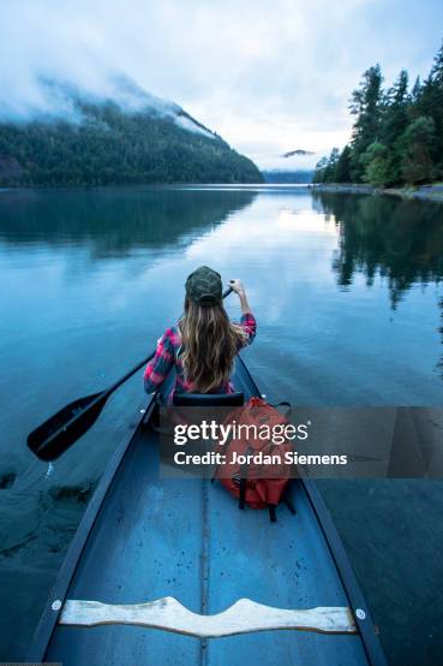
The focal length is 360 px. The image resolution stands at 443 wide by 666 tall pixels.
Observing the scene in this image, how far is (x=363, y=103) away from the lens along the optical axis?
7682 cm

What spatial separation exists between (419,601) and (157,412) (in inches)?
129

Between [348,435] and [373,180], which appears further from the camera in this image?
[373,180]

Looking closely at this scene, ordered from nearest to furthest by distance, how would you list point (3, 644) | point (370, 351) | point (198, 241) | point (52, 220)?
point (3, 644), point (370, 351), point (198, 241), point (52, 220)

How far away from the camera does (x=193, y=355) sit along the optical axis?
336cm

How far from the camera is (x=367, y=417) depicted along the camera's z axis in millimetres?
6310

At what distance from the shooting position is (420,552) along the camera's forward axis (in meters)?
4.00

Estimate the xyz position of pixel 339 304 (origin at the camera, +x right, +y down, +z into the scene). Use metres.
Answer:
(3.95, -0.97, 12.03)

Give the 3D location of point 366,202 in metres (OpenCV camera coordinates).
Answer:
(19.23, -17.35, 47.00)

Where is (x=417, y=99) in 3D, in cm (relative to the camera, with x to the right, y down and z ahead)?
(3403, -4073, 6113)

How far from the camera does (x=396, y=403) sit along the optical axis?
264 inches

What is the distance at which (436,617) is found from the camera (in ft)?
11.4

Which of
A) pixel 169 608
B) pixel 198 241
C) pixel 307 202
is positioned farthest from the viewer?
pixel 307 202

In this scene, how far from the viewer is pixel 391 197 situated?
52.5 meters

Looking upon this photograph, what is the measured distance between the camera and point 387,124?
58.8 meters

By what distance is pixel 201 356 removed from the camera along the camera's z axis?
3.37 m

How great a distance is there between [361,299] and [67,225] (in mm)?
28026

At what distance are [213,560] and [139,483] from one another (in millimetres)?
1092

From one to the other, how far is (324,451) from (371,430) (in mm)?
946

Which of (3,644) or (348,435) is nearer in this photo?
(3,644)

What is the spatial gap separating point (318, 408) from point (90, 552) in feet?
15.2

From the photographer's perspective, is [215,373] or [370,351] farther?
[370,351]

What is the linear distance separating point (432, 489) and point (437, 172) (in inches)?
2440
